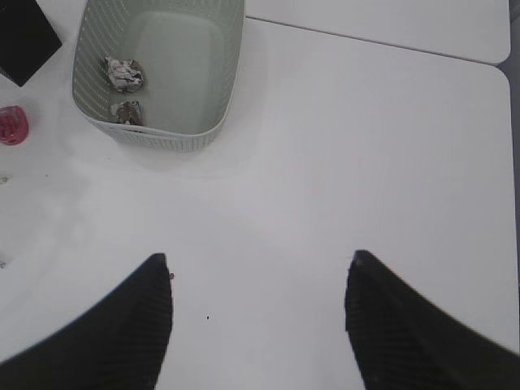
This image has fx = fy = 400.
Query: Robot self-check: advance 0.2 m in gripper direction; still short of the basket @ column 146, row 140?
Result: Yes.
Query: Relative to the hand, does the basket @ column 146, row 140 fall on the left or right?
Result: left
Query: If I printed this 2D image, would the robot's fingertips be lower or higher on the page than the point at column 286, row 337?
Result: Higher.
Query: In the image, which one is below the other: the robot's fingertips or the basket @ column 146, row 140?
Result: The robot's fingertips.
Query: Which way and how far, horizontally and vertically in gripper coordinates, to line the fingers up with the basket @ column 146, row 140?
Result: Left: 0.107 m, down: 0.058 m.
